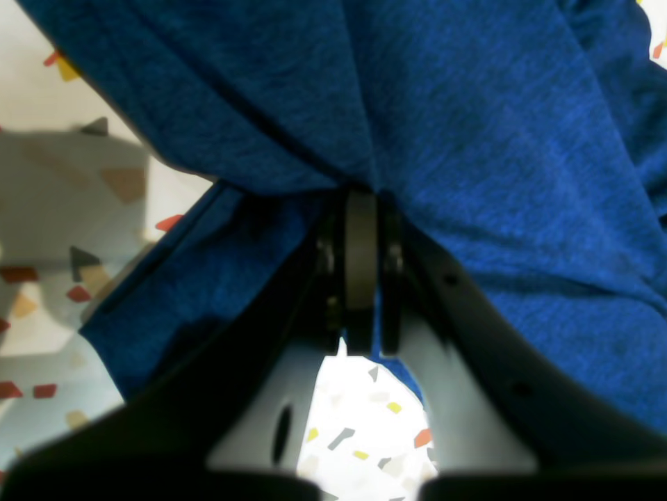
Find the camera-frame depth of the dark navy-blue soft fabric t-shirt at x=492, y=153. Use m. 0.136 metres
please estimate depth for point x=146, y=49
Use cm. 11.6 centimetres
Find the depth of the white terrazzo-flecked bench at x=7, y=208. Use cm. 12.1 centimetres
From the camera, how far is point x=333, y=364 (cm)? 17.0 centimetres
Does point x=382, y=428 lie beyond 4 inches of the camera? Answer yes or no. yes
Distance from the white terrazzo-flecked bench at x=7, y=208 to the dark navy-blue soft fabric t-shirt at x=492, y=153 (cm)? 15.8 centimetres
